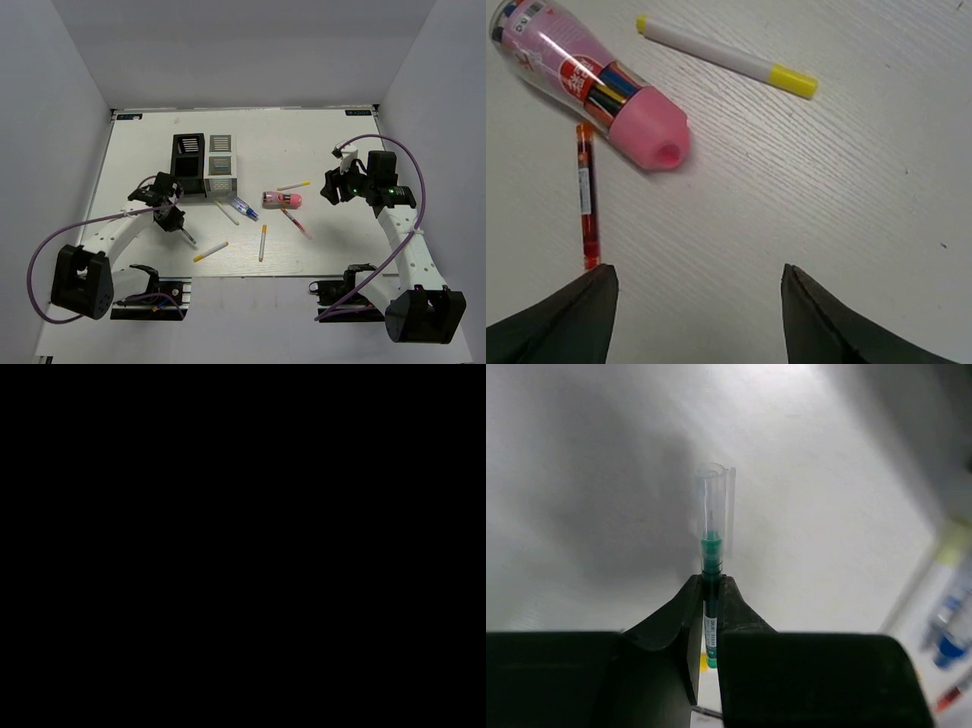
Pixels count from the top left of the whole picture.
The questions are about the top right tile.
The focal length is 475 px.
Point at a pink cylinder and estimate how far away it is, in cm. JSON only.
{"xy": [591, 83], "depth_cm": 26.8}
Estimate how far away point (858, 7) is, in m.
0.301
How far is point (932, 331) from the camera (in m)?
0.297
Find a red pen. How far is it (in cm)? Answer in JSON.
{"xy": [587, 198], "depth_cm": 30.4}
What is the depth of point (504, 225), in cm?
31.3
